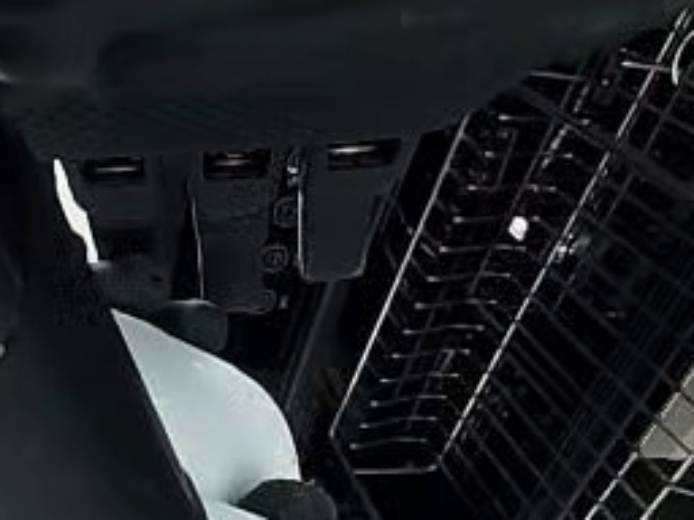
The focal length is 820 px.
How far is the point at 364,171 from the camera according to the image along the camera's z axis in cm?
11.8

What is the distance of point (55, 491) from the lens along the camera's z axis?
6.0cm

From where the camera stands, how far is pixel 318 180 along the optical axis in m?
0.12

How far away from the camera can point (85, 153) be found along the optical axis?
70 mm

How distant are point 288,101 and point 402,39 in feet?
0.04

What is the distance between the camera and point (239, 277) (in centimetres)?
15.4

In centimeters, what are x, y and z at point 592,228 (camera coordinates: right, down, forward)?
(15.4, -1.6, 61.0)

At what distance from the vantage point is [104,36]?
0.175ft

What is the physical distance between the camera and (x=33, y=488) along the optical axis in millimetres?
59

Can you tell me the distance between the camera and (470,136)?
583 millimetres

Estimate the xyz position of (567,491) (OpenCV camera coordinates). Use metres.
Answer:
(0.153, 0.166, 0.623)

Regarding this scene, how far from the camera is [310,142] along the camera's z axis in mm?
74

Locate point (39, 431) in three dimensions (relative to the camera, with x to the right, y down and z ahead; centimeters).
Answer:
(-2.3, 1.3, 5.8)
